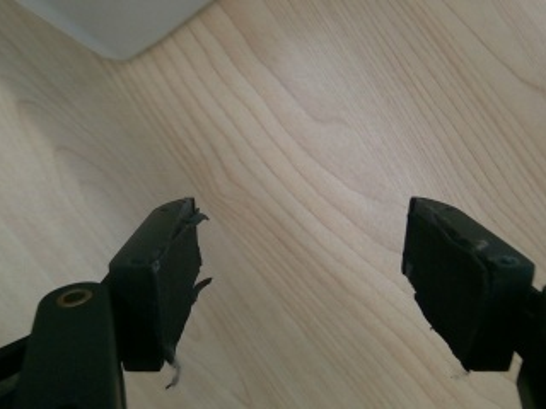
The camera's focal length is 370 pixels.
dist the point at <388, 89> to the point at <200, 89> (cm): 9.7
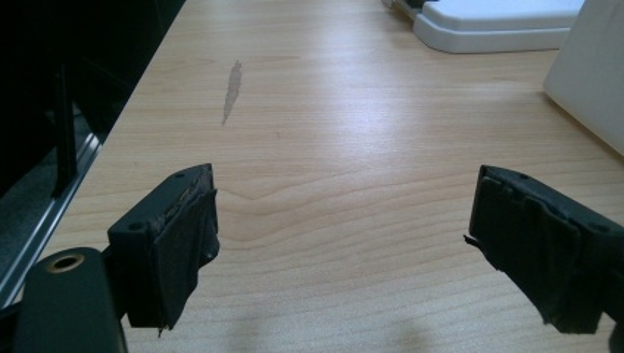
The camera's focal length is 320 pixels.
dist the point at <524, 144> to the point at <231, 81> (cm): 20.2
